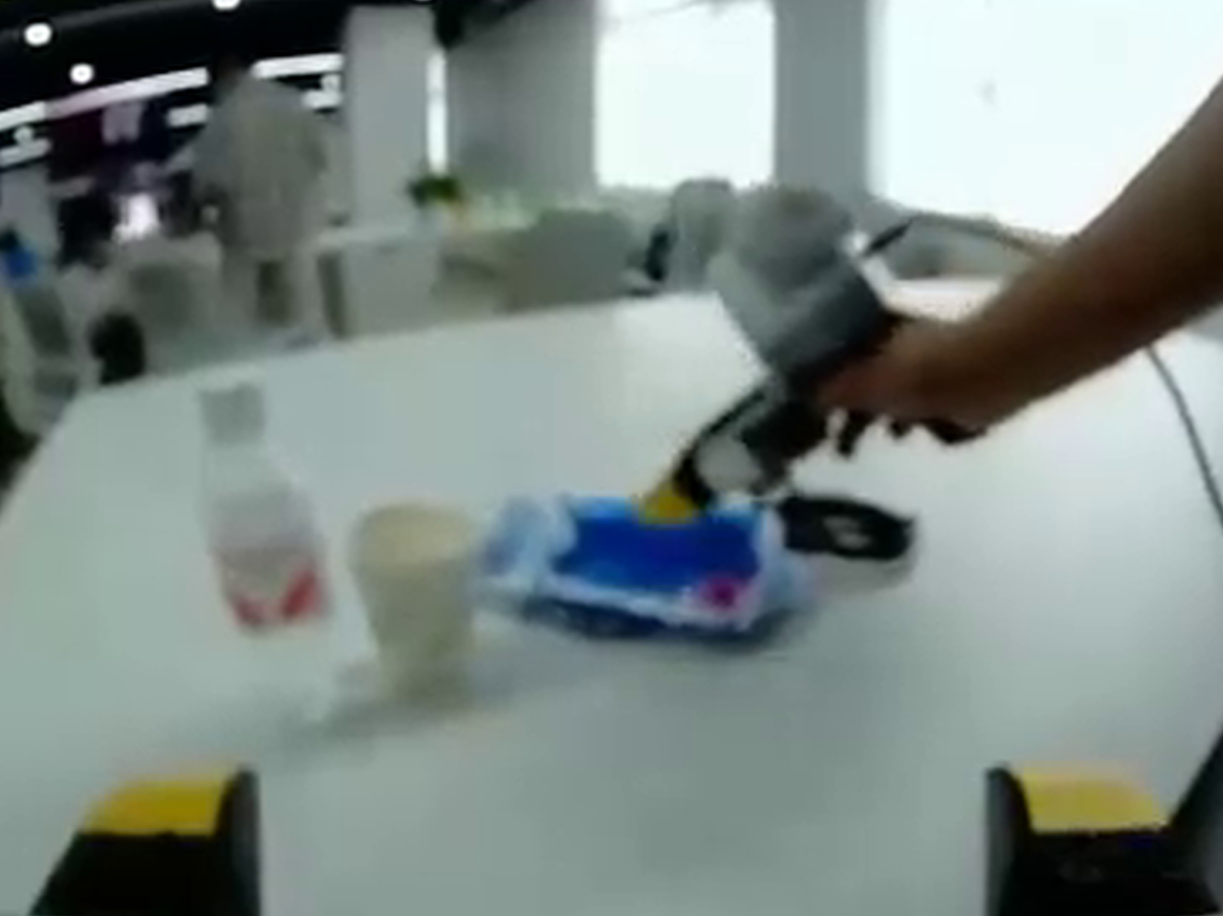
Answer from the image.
1. Report the depth value at the blue pouch at pixel (572, 562). Measure in centimeters. Digits only.
45.0
2. What is the longest dimension of the white paper cup at pixel (417, 549) (centimeters)? Digits only.
9.8
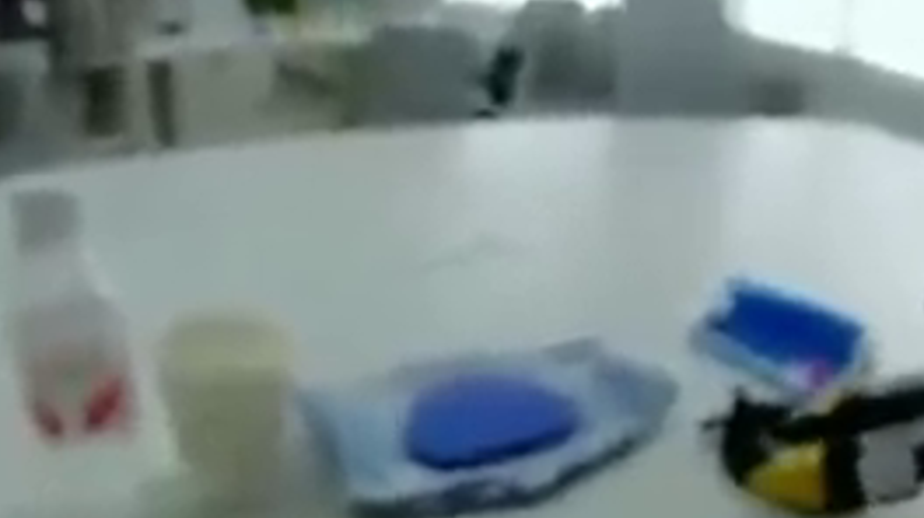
3. Report the depth value at the blue disc at pixel (470, 418). Measure in centimeters. Digits only.
42.6
4. What is the longest dimension of the cup at pixel (222, 365) (centimeters)? Digits only.
9.2
